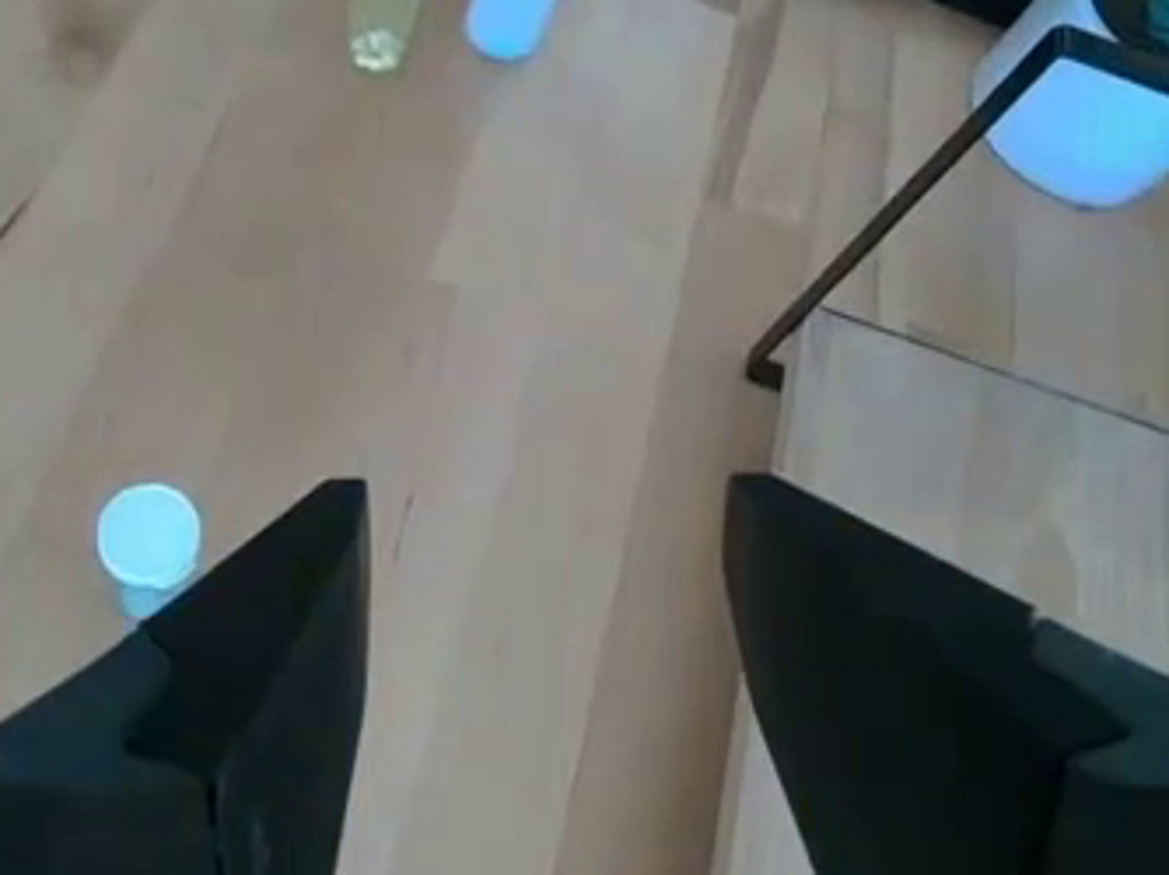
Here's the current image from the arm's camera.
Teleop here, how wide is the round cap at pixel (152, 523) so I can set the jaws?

26 mm.

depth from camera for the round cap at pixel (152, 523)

298 mm.

